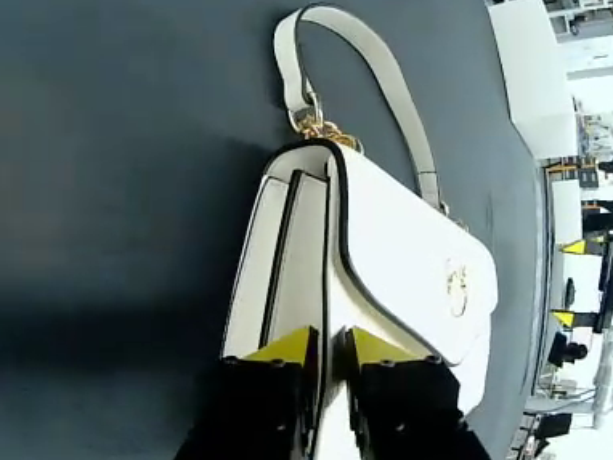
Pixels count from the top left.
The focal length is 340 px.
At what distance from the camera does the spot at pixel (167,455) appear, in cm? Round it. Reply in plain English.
The depth of the spot at pixel (167,455) is 12 cm.

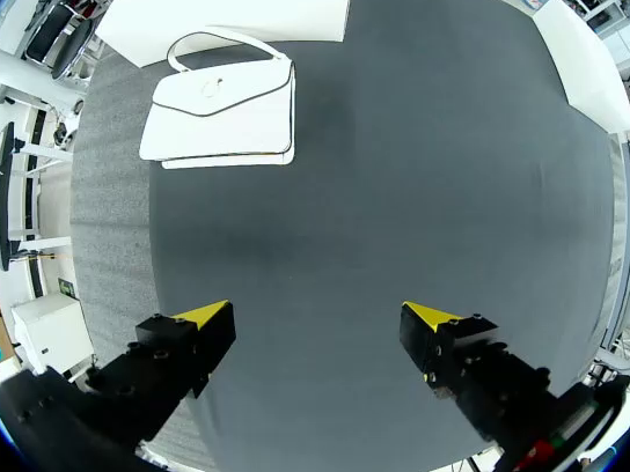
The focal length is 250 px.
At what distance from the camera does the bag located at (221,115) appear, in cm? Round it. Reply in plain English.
The depth of the bag located at (221,115) is 24 cm.

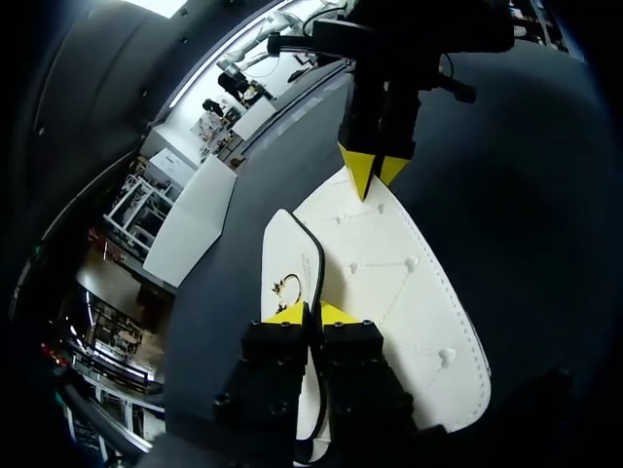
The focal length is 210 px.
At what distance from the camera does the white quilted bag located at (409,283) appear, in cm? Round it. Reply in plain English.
The depth of the white quilted bag located at (409,283) is 10 cm.

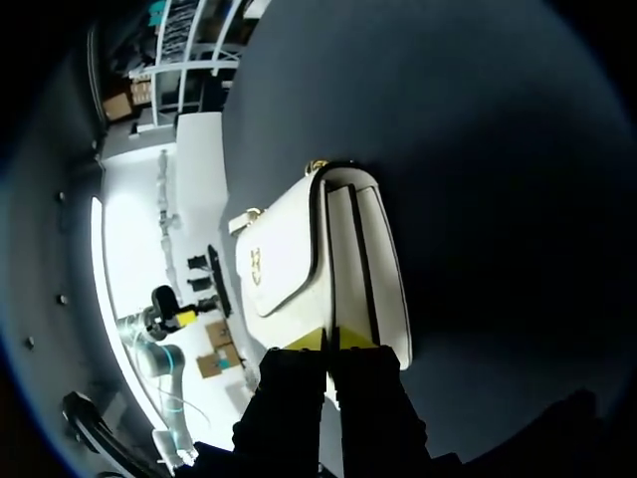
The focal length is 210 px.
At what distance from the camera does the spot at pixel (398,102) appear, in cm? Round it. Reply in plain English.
The depth of the spot at pixel (398,102) is 10 cm.

